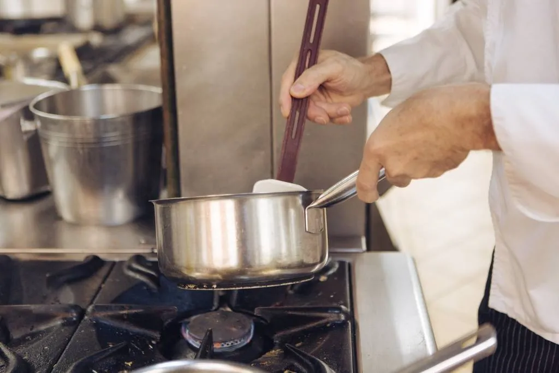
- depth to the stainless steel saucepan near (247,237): 3.7 feet
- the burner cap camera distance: 4.0 feet
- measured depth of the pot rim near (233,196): 3.7 feet
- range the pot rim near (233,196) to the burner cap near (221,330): 0.6 feet
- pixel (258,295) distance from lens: 4.3 feet
